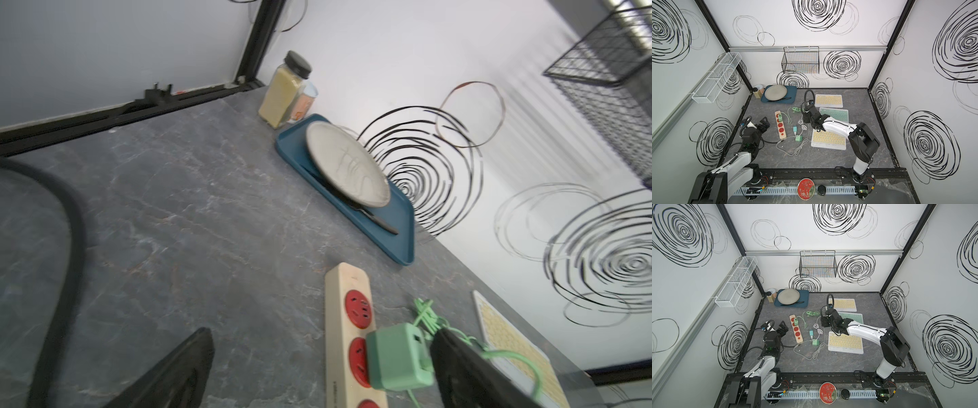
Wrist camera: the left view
The tool-frame vertical offset from the gripper line to the green charger at (395,357) comes out to 9.8 cm down.
Laterally, the green charger at (395,357) lies away from the gripper tips by 5.8 cm to the right.
Only counting the approach direction, the green charger at (395,357) is forward of the fingertip plane by 5.1 cm.
